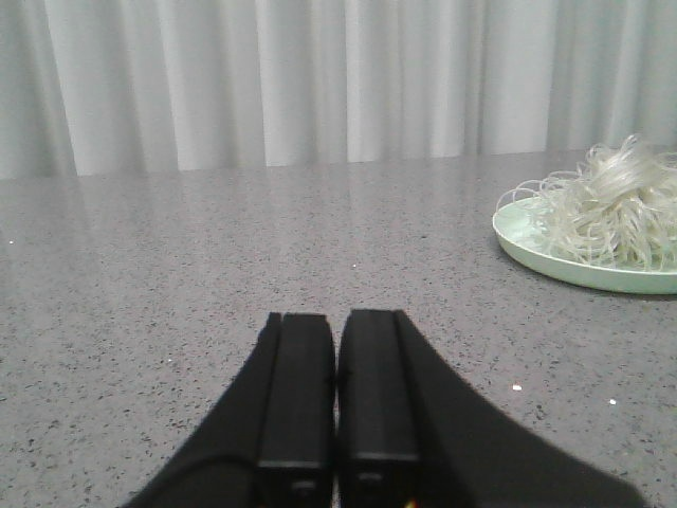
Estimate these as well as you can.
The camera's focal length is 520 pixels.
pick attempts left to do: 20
Give me the range from the camera to point [270, 443]. Give it in inches. Return JSON. Answer: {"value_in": 2.9}
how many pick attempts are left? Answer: there are 20 pick attempts left.
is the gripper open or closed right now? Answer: it looks closed, with the two black fingers almost touching.
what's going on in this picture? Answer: a black gripper points out over a speckled grey surface, with a pale green plate of thin whitish strands off to the right and a light ridged backdrop behind.
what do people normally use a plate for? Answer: serving or holding food
